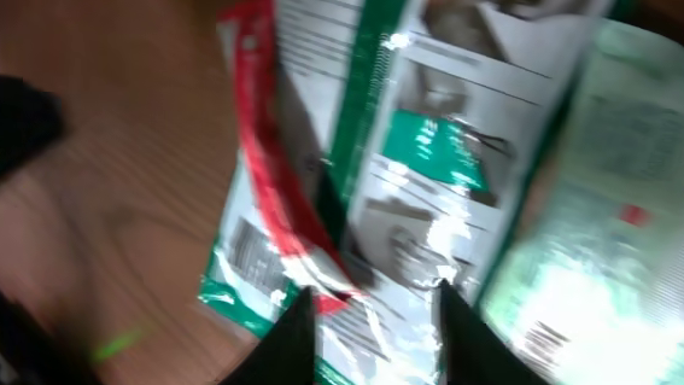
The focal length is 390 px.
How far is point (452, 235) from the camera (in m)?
0.14
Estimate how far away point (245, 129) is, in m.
0.17
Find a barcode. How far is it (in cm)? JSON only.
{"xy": [253, 257], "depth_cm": 19.7}
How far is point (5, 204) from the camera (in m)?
0.35
